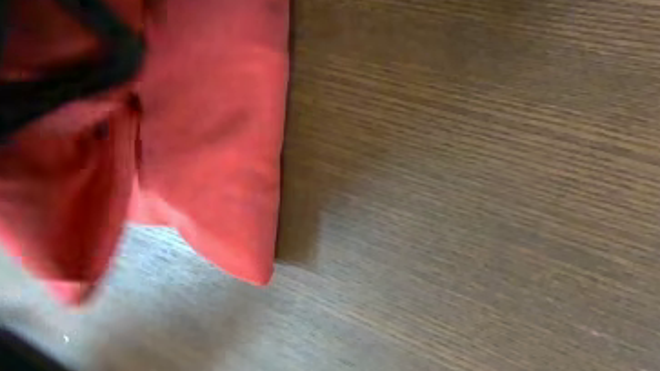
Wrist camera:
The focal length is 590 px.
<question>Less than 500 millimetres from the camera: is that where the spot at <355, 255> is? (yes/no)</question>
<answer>Yes</answer>
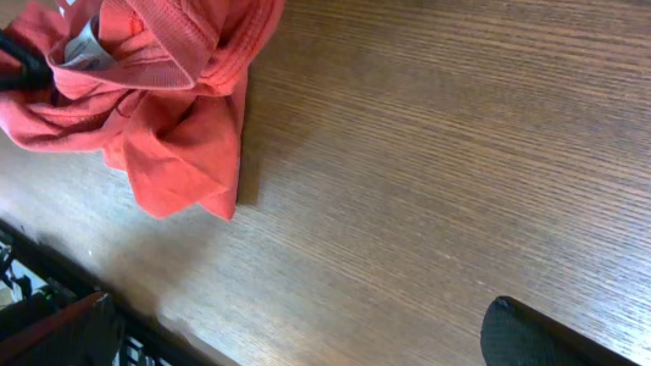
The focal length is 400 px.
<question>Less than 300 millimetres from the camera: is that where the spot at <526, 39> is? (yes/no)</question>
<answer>Yes</answer>
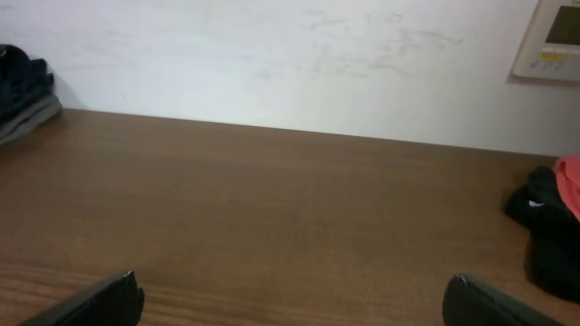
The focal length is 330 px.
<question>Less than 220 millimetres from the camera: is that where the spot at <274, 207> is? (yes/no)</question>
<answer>No</answer>
